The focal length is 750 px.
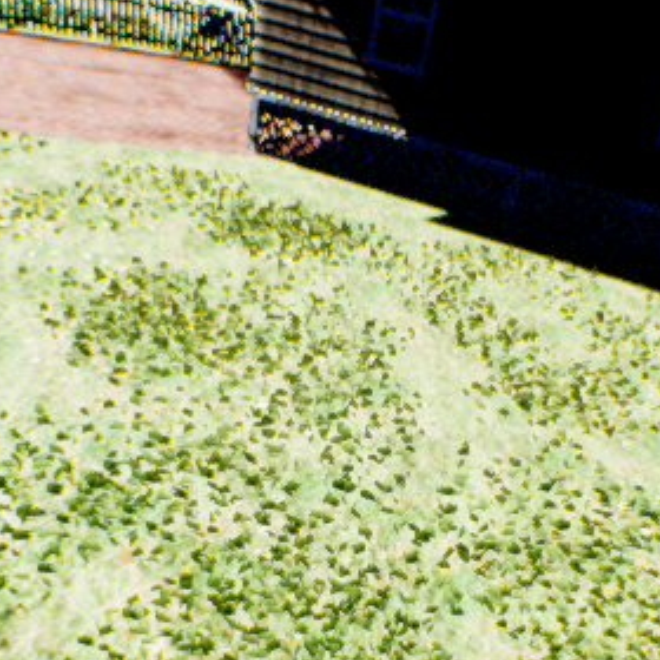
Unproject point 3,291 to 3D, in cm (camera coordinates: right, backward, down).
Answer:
(-333, -824, -32)

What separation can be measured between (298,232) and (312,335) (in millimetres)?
3345

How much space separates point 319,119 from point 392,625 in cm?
1156

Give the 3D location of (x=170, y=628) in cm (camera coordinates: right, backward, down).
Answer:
(-98, -442, 183)

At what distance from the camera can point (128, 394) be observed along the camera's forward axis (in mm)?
6808

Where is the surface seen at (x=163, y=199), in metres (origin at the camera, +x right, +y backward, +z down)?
(-2.40, -11.93, -1.79)

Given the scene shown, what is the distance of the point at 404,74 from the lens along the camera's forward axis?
13.9 metres

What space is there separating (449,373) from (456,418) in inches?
38.3

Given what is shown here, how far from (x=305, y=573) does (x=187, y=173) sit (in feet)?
31.2

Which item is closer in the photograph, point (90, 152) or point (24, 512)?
point (24, 512)

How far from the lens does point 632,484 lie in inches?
271

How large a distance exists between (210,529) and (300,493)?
0.82m

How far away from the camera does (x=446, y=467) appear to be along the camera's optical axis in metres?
6.61

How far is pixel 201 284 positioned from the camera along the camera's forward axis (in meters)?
9.35

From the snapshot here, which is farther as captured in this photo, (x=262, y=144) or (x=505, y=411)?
(x=262, y=144)

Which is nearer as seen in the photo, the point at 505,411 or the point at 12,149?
the point at 505,411

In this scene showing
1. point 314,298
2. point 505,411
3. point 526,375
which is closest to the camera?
point 505,411

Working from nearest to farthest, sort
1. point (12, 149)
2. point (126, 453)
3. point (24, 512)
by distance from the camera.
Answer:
point (24, 512) < point (126, 453) < point (12, 149)

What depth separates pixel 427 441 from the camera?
6955 millimetres

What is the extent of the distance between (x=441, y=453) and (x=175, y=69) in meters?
17.3

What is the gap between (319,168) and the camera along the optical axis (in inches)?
592

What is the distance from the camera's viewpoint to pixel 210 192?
41.4ft

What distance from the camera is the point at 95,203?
440 inches
